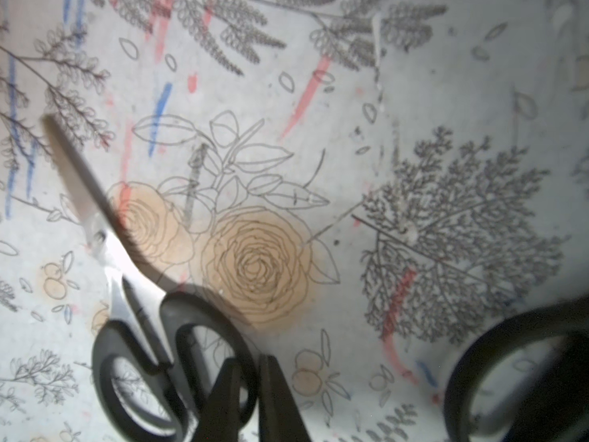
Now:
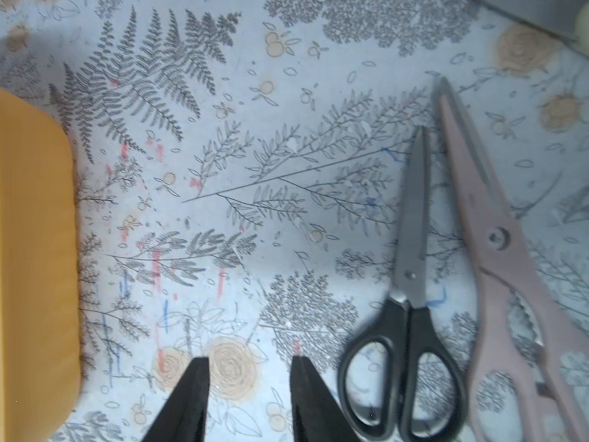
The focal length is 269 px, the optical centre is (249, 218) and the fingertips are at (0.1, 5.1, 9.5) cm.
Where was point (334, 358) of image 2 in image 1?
[462, 326]
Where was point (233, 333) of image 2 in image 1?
[291, 211]
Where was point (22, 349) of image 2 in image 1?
out of view
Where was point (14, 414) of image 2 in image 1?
out of view
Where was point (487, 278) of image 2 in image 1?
out of view
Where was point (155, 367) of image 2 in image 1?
[106, 212]
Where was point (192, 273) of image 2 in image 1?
[251, 43]
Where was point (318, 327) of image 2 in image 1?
[466, 264]
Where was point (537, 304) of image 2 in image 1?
out of view
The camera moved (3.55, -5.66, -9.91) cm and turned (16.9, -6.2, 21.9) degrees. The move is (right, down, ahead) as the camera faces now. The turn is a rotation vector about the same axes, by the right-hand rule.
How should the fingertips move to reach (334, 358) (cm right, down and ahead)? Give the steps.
Same point in image 1: (462, 326)
Lens distortion: small
With the camera's turn undone = (462, 326) rotated by (-16.9, 6.2, -21.9) degrees = (599, 325)
Disparity in x = 599 - 334 = 265 px
Pixels from centre = 599 - 249 = 350 px
Depth = (focal length * move right - pixels from centre * move ahead) / disparity = (269 * 3.55 - 350 * (-9.91)) / 265 = (954.95 - (-3468.5)) / 265 = 4423.45 / 265 = 16.7 cm
Right of the camera: about 5.3 cm
Down from the camera: about 8.1 cm
From the fingertips = (right, down, depth) - fingertips = (5.3, 8.1, 16.7) - (0.1, 5.1, 9.5) = (5.2, 3.0, 7.2) cm
Between the fingers? no
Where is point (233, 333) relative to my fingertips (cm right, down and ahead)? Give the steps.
Same point in image 1: (291, 211)
Lens distortion: small
With the camera's turn undone = (291, 211) rotated by (-16.9, 6.2, -21.9) degrees = (332, 269)
Disparity in x = 332 - 233 = 99 px
Pixels from centre = 332 - 249 = 83 px
Depth = (focal length * move right - pixels from centre * move ahead) / disparity = (269 * 3.55 - 83 * (-9.91)) / 99 = (954.95 - (-822.53)) / 99 = 1777.48 / 99 = 18.0 cm
Right of the camera: about -1.0 cm
Down from the camera: about 7.2 cm
From the fingertips = (right, down, depth) - fingertips = (-1.0, 7.2, 18.0) - (0.1, 5.1, 9.5) = (-1.1, 2.1, 8.5) cm
Between the fingers? no
